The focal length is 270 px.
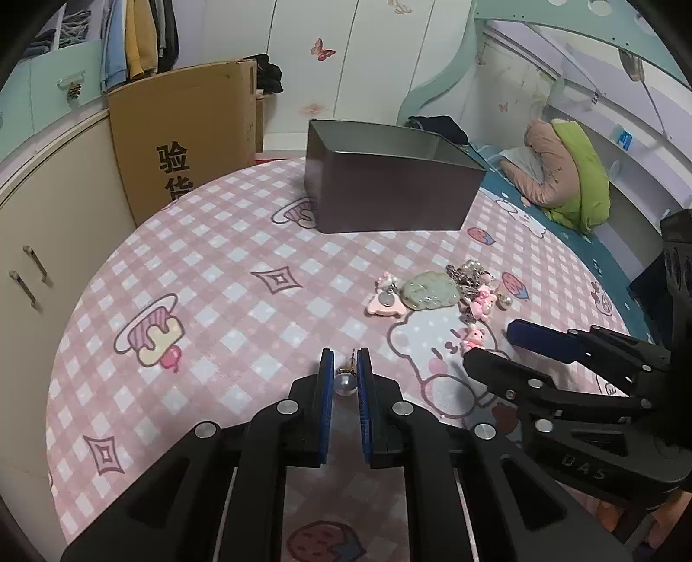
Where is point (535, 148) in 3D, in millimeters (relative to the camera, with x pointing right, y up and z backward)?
(1092, 820, -1107)

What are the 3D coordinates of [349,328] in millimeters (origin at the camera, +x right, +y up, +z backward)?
(1, -23, -155)

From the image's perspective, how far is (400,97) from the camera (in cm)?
124.0

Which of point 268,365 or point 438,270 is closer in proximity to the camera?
point 268,365

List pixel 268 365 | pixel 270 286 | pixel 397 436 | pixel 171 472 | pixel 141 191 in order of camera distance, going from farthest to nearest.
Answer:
pixel 141 191 → pixel 270 286 → pixel 268 365 → pixel 397 436 → pixel 171 472

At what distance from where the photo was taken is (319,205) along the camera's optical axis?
19.5cm

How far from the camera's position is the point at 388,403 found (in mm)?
83

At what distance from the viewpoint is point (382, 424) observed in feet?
0.24

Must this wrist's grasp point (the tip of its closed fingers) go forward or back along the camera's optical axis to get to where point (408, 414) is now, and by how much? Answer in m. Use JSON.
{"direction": "back", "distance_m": 0.056}

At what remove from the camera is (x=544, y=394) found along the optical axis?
0.08 m

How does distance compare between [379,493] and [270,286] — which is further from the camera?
[270,286]

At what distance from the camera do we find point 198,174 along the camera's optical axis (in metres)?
0.69

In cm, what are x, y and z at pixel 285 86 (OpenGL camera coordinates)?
(-32.8, 107.4, -108.2)

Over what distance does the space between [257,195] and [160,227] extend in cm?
9.7

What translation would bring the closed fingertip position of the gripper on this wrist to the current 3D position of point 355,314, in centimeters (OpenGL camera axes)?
(0.5, 2.0, -3.2)

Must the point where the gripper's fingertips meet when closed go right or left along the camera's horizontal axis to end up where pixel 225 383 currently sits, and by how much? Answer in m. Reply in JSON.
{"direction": "left", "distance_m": 0.062}

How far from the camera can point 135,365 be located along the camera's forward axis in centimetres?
11.3

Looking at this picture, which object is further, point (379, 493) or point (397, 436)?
point (379, 493)

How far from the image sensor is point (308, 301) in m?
0.16

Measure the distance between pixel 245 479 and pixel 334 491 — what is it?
69 mm

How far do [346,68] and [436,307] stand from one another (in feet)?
4.88

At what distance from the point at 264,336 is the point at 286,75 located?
147.6 centimetres

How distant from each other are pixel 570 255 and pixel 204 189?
0.46 metres

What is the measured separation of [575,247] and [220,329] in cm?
146.9

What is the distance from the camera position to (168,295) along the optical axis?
0.485 feet

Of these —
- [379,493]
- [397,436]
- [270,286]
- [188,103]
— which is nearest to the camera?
[397,436]

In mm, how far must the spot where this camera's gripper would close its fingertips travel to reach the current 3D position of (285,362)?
33
